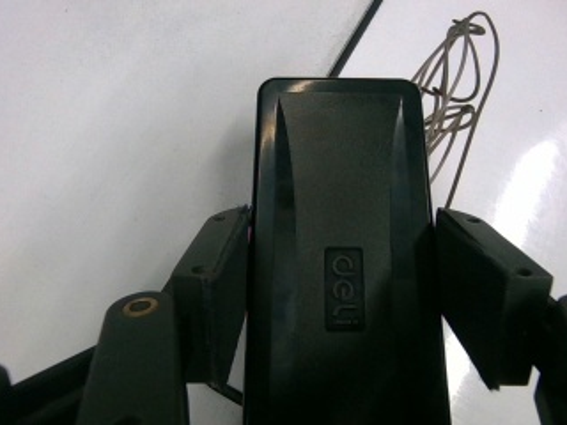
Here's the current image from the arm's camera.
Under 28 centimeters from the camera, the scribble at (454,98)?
yes
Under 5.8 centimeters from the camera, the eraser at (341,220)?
no
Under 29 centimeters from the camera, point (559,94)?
yes
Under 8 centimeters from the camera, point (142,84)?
no
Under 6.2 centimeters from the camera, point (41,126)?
no
